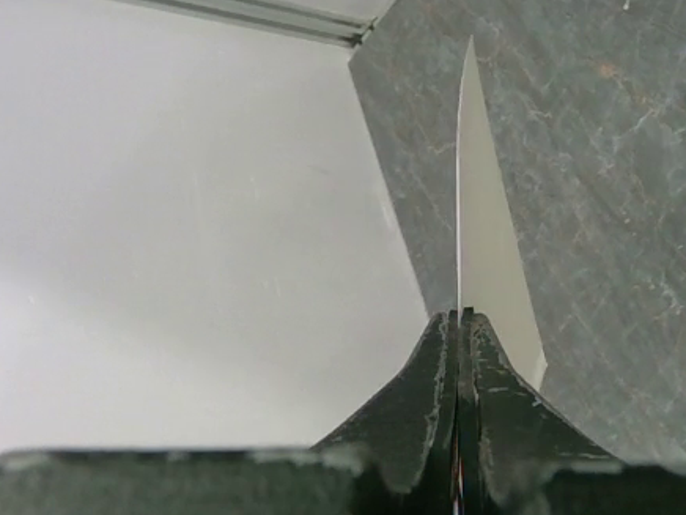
Depth of the spot at pixel 52,111 from the viewer (centimetres)? No need to be exact. Number only. -> 70
Depth of the spot at pixel 568,106 from the viewer (centimetres)? No need to be exact. Number only. -> 61
Depth of the spot at pixel 628,314 from the viewer (centimetres)? No need to be exact. Number only. -> 56
Depth of the spot at pixel 331,183 from the viewer (centimetres)? No need to be exact. Number only. -> 82
Depth of the spot at pixel 290,159 from the viewer (centimetres)? No need to be exact. Number only. -> 81
Depth of the spot at pixel 52,411 from the viewer (centimetres)? No need to be exact. Number only. -> 58
camera to the spot at pixel 540,213 distance pls
In centimetres, please. No need to be exact. Number only. -> 64
What's the straight distance from the spot at pixel 568,106 over to the spot at pixel 52,111 (centimetres)? No need to be exact. Number only. -> 49
